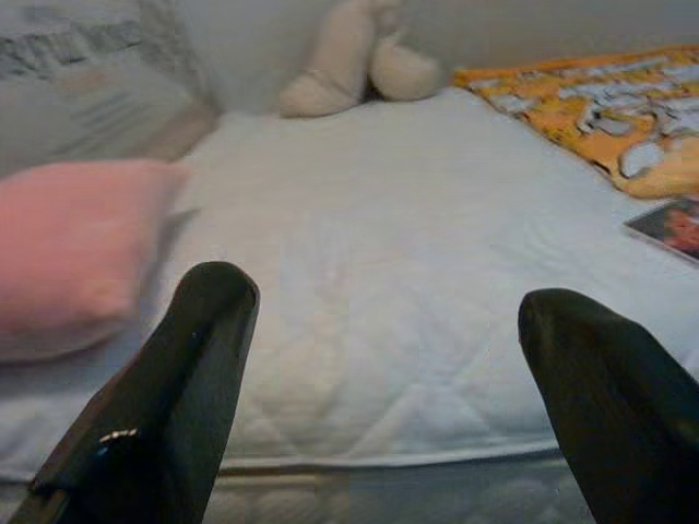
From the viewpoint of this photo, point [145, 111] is 1043mm away.
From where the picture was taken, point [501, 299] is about 438mm away.
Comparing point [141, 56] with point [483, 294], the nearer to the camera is point [483, 294].
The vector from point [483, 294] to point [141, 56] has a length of 1058mm.
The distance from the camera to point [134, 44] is 1065mm.
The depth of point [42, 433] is 390mm.
